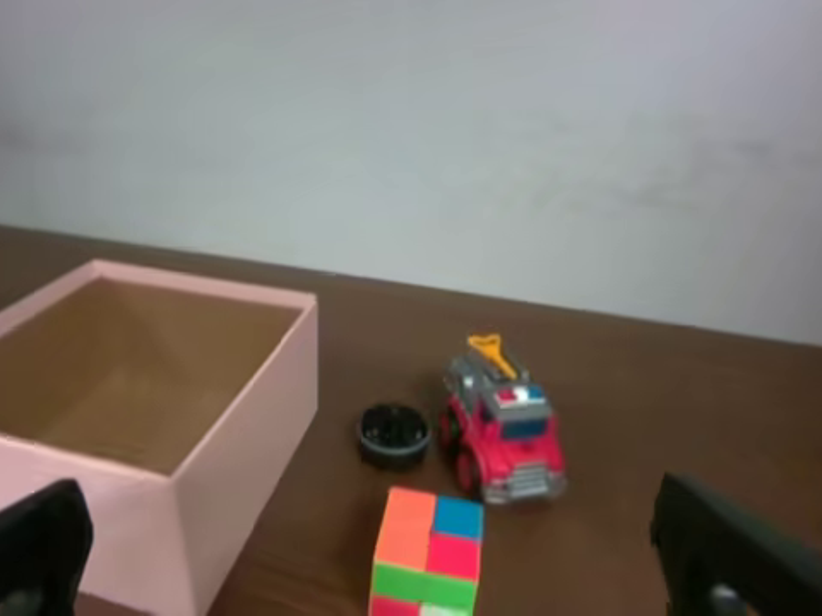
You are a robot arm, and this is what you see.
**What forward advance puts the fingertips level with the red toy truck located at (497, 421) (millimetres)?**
214 millimetres

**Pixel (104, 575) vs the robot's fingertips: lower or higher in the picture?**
lower

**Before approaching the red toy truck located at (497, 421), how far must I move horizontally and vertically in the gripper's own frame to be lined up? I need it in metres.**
right: 0.085 metres, then down: 0.138 metres

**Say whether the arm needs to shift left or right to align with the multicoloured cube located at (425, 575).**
right

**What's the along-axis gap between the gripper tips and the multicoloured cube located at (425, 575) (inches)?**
4.5 inches

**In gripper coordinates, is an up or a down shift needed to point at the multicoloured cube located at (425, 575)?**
down

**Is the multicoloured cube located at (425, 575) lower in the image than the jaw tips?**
yes

